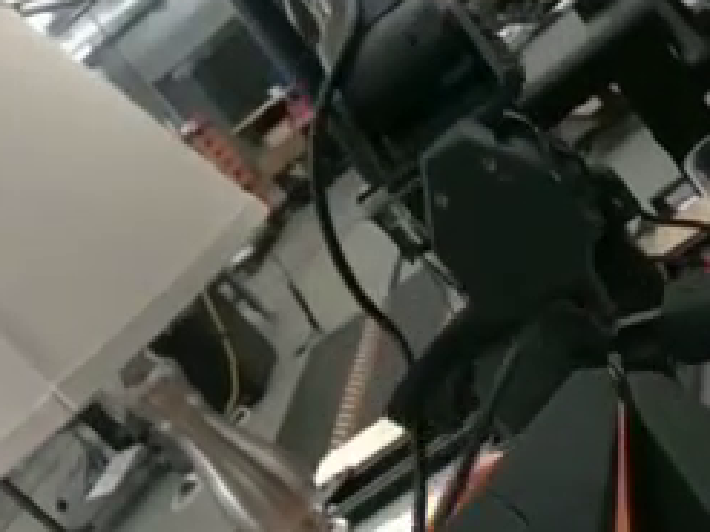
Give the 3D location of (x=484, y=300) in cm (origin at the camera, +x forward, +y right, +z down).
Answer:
(38.5, 5.5, 1.4)

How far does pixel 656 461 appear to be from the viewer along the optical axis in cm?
8.1

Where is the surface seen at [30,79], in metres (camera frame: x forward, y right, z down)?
(0.535, -0.169, -0.100)

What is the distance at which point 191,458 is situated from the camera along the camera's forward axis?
0.618m

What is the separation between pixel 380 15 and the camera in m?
0.453

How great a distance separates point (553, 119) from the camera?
1.115 meters

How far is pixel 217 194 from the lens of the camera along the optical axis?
57.2 cm

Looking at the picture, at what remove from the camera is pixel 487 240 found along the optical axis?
0.374 m

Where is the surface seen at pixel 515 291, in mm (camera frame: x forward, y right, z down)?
(378, 67, 11)

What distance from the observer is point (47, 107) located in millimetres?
530

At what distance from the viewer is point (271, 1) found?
1.128m

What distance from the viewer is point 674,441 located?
8.0cm
